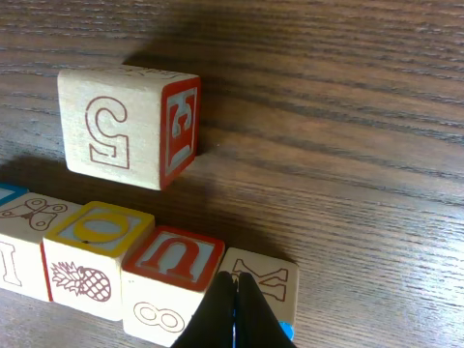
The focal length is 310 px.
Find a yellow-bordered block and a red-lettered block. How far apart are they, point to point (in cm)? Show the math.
Yellow-bordered block: at (93, 241), depth: about 11.2 cm
Red-lettered block: at (170, 267), depth: about 10.9 cm
Difference across the image: about 2.9 cm
Depth difference = 11.2 - 10.9 = 0.3 cm
Straight-line distance = sqrt(difference across the image^2 + depth difference^2) = sqrt(2.9^2 + 0.3^2) = 2.9 cm
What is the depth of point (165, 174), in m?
0.091
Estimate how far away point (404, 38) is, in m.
0.087
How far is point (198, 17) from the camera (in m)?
0.098
